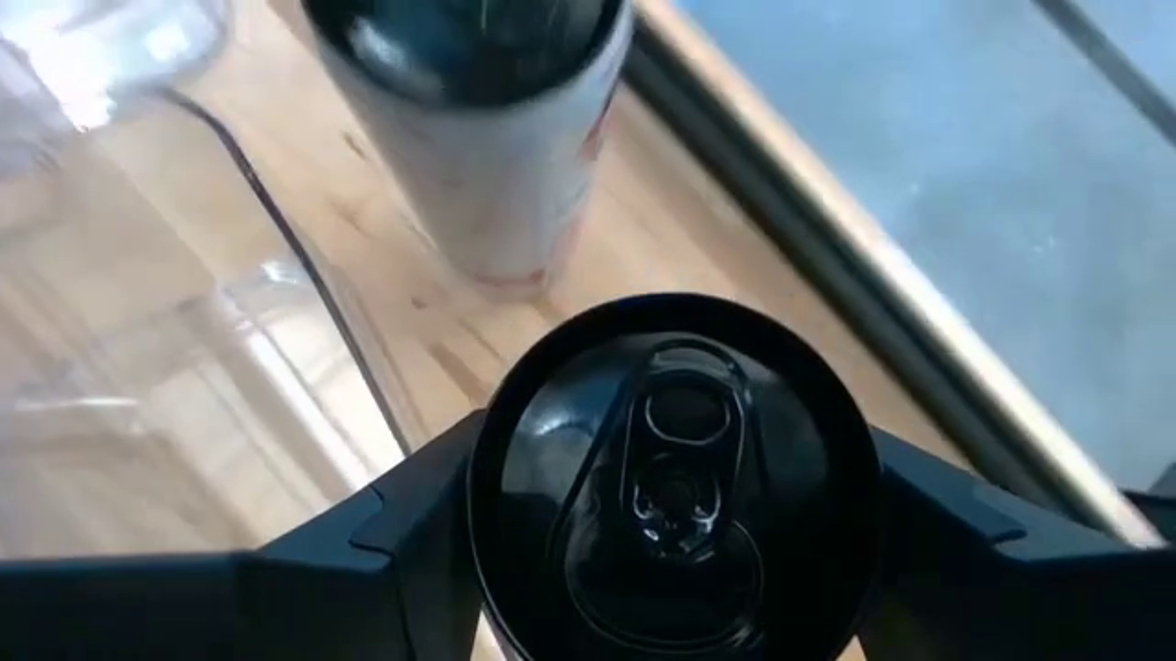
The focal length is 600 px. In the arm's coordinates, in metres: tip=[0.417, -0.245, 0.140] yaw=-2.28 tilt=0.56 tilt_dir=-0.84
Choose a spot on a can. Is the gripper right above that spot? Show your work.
Can: at (487, 138)
Spot straight below the gripper: (655, 431)
Gap right in the image ≈ -0.031 m
Gap up in the image ≈ 0.050 m
Image right, in the arm's axes = (cos(yaw), sin(yaw)) = (cos(-2.28), sin(-2.28)) = (-0.651, -0.759)
Image up, in the arm's axes = (-sin(yaw), cos(yaw)) = (0.759, -0.651)
Move = gap right × image right + gap up × image up = -0.031 × (-0.651, -0.759) + 0.050 × (0.759, -0.651) = (0.058, -0.009) m
Goal = tip + move = (0.417, -0.245) + (0.058, -0.009) = (0.475, -0.254) m
Distance to move = √(0.058² + (-0.009)²) = 0.059 m
Lined up (within 0.02 m)? 0.059 ≥ 0.02, so no
